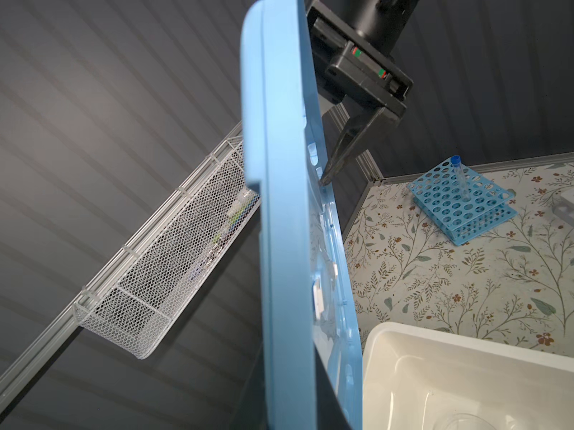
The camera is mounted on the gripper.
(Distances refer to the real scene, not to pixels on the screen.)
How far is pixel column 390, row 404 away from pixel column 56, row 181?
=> I'd say 612 millimeters.
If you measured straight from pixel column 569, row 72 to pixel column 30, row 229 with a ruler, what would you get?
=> My estimate is 995 millimeters.
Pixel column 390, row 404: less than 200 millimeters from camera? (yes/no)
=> no
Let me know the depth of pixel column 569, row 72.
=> The camera is 467 millimeters from pixel column 569, row 72.
